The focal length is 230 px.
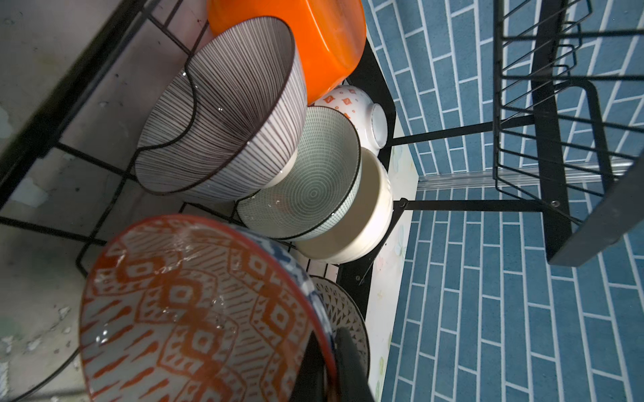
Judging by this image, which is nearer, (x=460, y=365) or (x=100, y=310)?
(x=100, y=310)

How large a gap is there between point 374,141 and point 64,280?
0.891 feet

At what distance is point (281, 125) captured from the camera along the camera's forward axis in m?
0.105

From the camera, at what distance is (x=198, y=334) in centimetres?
13.0

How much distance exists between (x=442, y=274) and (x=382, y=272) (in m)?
0.223

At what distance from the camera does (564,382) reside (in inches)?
16.10

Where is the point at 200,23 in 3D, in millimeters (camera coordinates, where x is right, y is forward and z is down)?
(-104, 185, -143)

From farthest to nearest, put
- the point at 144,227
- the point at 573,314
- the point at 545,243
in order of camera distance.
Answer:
the point at 573,314 → the point at 545,243 → the point at 144,227

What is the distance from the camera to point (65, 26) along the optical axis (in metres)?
0.128

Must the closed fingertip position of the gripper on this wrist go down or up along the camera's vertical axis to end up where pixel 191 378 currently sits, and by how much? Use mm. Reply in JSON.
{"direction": "down", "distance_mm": 36}

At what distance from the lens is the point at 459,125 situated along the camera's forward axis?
0.577 m

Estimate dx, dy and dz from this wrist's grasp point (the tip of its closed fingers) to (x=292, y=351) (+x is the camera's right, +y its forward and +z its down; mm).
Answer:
(-17, 25, 19)

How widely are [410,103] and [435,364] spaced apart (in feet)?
1.924

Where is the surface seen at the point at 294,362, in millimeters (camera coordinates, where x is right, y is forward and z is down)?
(-17, 118, 74)

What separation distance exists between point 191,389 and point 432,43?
1.933 ft

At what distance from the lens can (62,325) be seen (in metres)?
0.127

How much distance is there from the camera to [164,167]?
0.137 m

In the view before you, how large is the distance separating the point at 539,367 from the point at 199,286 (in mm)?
618

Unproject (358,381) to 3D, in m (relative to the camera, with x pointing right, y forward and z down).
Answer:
(0.009, 0.066, 0.046)

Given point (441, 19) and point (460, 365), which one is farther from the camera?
point (460, 365)

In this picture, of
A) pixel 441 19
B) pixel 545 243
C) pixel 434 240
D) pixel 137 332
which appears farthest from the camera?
pixel 434 240

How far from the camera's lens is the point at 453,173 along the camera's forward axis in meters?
0.715

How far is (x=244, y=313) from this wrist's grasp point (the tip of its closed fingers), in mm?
60

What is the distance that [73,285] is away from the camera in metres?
0.130

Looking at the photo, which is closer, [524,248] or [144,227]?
[144,227]

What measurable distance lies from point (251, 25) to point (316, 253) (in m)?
0.162

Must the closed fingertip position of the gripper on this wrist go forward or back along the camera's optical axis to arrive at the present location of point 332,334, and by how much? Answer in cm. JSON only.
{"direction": "back", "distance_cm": 2.1}
